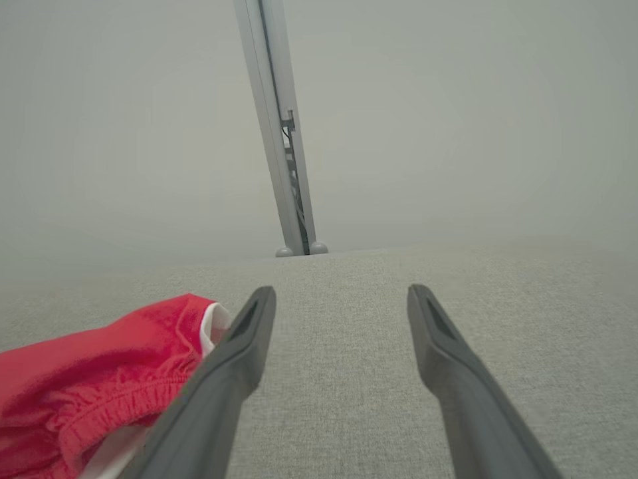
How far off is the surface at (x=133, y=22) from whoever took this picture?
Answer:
0.552 meters
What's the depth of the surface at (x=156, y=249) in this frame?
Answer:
0.721 meters
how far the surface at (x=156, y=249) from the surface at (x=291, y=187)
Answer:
0.324 meters
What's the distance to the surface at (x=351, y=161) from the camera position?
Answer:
0.631 meters
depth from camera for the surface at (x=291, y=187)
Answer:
0.666 meters
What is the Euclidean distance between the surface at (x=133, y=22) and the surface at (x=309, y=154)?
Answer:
0.342 meters
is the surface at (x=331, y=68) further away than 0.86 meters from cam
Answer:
no
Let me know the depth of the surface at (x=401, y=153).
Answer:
0.615 meters
